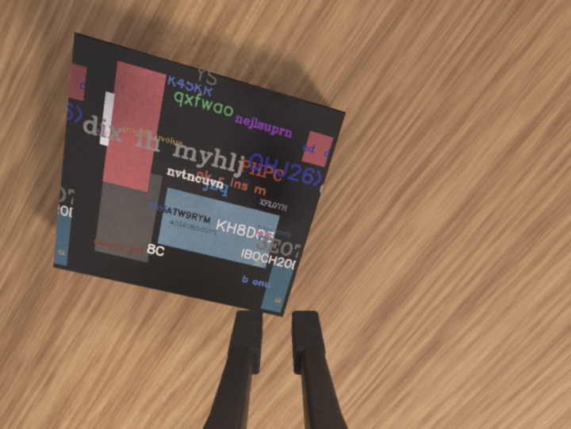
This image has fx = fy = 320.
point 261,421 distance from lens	250 millimetres
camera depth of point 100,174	164 millimetres
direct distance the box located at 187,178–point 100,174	44 millimetres
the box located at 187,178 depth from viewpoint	166 millimetres
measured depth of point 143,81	153 millimetres
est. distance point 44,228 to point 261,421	207 millimetres
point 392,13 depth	176 millimetres
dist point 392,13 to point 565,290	222 millimetres
